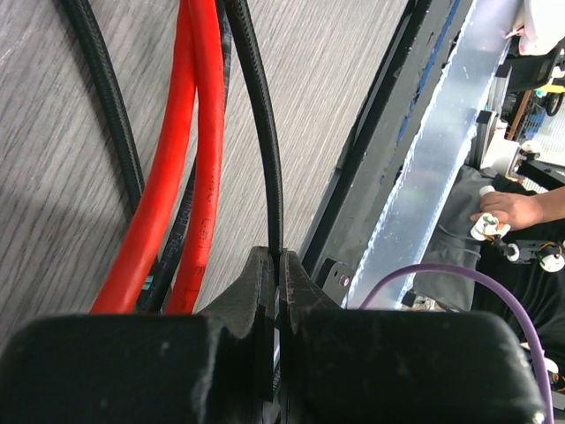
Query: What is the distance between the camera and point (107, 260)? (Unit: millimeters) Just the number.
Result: 122
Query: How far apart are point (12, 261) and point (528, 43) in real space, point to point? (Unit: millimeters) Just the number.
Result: 948
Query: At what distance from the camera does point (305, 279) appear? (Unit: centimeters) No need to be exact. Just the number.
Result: 11
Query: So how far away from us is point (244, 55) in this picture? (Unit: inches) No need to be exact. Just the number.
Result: 4
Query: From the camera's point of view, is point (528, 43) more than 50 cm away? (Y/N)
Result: Y.
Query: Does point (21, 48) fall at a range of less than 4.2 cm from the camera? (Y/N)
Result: N.
